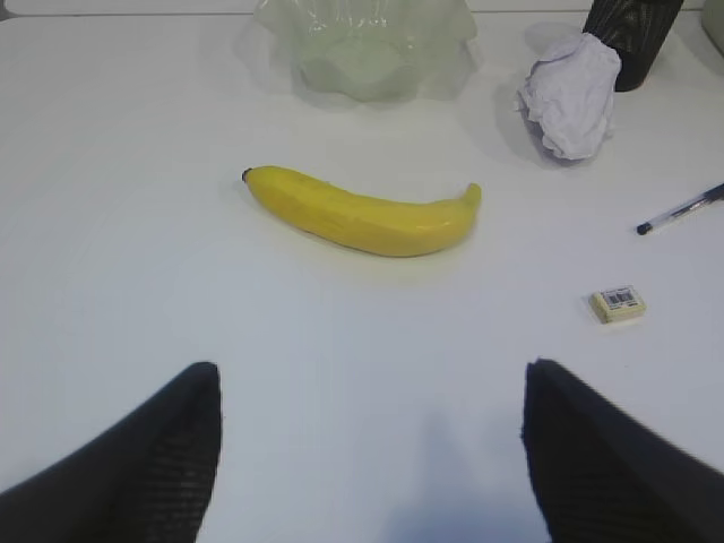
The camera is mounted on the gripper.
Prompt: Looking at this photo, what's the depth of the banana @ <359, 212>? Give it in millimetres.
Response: The depth is 414 millimetres.

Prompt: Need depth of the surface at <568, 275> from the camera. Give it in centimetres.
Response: Roughly 43.5 centimetres.

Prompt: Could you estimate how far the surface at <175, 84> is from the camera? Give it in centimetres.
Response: 56.0 centimetres or so.

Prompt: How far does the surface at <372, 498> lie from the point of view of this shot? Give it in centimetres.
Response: 32.5 centimetres, roughly.

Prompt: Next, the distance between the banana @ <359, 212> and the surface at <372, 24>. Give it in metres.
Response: That's roughly 0.315 metres.

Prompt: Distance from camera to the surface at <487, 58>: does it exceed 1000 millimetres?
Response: No

